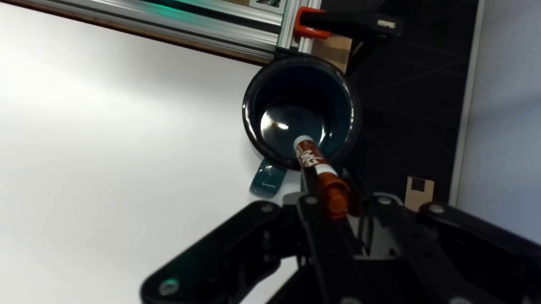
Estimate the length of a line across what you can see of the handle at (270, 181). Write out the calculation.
Actual size ≈ 2.5 cm
Edge pixels: (255, 174), (280, 186)
Apparent size = √((280 - 255)² + (186 - 174)²) = 28 px
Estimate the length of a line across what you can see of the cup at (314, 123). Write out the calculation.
Actual size ≈ 10.2 cm
Edge pixels: (245, 130), (360, 119)
Apparent size = √((360 - 245)² + (130 - 119)²) = 116 px
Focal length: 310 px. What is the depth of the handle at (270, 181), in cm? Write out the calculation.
Distance = focal length × actual size / apparent size = 310 × 2.5 / 28 = 27.7 cm
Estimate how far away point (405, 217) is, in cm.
11.0
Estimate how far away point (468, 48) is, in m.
1.227
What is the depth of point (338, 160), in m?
0.269
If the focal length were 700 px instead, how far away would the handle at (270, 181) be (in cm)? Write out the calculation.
Distance = focal length × actual size / apparent size = 700 × 2.5 / 28 = 62.5 cm
